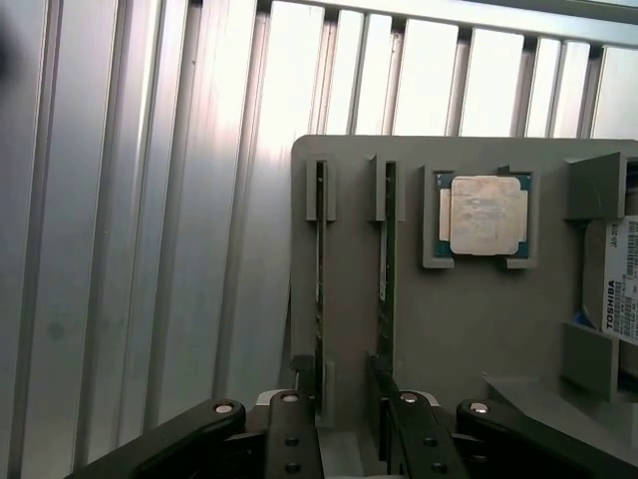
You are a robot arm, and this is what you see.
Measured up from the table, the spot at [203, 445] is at 5.8 in.
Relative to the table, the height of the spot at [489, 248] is 0.8 in.
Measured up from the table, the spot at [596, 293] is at 1.0 in.
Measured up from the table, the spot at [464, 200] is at 0.9 in.
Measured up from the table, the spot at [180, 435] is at 5.9 in.
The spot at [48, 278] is 0.0 in above the table.
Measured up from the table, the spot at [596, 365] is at 1.4 in.
